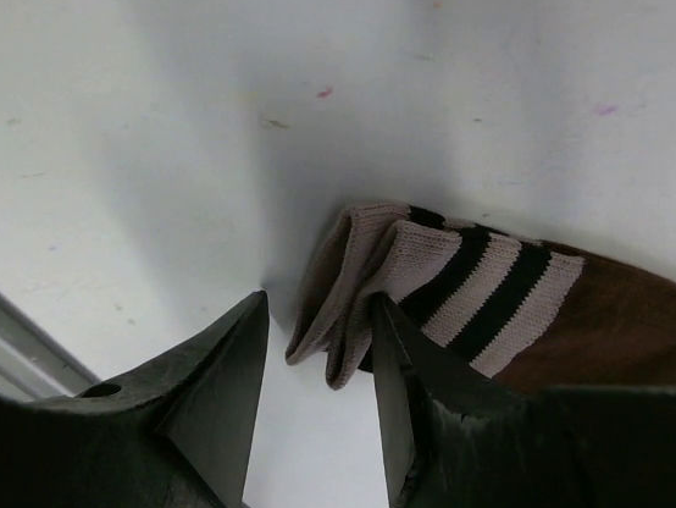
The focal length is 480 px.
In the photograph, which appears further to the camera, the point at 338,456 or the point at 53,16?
the point at 338,456

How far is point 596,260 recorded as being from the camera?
139 mm

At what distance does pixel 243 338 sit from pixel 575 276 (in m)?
0.10

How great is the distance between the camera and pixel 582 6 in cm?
9.5

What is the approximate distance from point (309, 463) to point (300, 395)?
65 mm

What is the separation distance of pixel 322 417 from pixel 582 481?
0.615 ft

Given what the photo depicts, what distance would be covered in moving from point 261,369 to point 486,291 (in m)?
0.07

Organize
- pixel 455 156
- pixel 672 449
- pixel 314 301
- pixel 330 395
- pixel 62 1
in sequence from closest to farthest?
pixel 672 449, pixel 62 1, pixel 455 156, pixel 314 301, pixel 330 395

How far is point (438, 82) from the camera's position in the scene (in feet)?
0.35

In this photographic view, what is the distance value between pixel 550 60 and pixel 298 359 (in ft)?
0.38

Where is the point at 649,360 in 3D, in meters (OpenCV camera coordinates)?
(0.105, 0.036, 0.161)

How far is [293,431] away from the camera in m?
0.22

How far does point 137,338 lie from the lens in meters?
0.17

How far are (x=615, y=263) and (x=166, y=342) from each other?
150 millimetres

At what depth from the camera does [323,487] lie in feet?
0.86

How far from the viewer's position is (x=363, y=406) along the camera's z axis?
0.663 ft

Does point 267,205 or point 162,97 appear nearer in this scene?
point 162,97

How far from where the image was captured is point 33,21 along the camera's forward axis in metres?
0.10

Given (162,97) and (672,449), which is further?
(162,97)

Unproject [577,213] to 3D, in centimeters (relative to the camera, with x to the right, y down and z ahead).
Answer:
(6.6, -1.1, 13.1)

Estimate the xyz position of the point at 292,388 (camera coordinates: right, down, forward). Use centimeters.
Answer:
(-1.8, 5.4, 19.3)

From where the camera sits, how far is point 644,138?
0.378 feet

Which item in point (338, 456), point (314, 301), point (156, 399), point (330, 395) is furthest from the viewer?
point (338, 456)
